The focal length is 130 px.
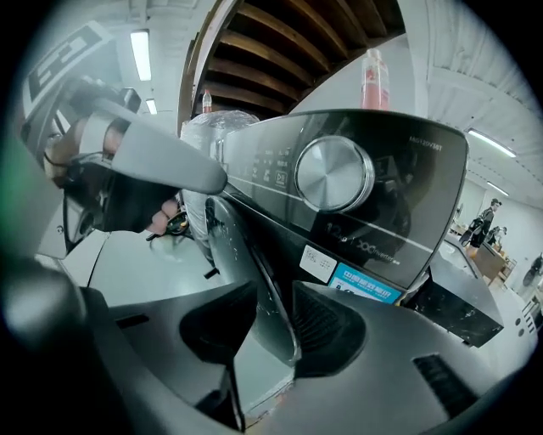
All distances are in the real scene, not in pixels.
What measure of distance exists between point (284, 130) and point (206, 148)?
730mm

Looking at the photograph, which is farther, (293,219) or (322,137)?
(293,219)

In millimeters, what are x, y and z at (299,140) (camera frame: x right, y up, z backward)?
(27, 85, -126)

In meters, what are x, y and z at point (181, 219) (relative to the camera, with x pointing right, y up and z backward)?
(-1.045, -0.006, -1.257)

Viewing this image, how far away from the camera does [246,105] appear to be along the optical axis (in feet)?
4.232

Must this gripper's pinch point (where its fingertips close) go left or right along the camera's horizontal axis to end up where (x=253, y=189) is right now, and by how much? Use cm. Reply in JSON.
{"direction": "left", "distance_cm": 2.1}

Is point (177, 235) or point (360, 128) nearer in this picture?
point (360, 128)

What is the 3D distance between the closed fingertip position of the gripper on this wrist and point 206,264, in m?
1.051

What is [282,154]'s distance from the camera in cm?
13.2

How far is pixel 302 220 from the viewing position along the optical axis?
0.128 metres

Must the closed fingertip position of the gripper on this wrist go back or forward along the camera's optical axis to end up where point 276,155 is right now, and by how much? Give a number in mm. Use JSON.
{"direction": "forward", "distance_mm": 30}

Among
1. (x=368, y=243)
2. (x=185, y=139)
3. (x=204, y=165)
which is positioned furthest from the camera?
(x=185, y=139)

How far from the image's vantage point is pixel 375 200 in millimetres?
90

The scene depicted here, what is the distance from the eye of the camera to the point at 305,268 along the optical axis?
136 millimetres

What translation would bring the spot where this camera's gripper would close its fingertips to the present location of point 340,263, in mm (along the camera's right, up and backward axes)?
(74, 8, -11)

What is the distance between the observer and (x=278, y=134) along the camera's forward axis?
0.448ft

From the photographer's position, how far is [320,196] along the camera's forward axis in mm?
117

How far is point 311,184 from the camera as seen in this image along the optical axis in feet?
0.387

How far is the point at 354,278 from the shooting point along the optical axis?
102mm

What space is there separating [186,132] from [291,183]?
98.8 centimetres

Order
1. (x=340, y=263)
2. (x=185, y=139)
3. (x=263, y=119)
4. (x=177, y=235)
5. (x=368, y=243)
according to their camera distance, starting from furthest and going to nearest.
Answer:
(x=263, y=119), (x=177, y=235), (x=185, y=139), (x=340, y=263), (x=368, y=243)

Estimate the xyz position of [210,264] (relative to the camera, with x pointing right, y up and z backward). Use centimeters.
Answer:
(-51.6, -37.1, -95.2)

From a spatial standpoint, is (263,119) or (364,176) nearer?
(364,176)

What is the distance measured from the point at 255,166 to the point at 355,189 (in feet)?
0.395

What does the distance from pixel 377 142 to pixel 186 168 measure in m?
0.143

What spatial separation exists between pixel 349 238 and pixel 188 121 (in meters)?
1.163
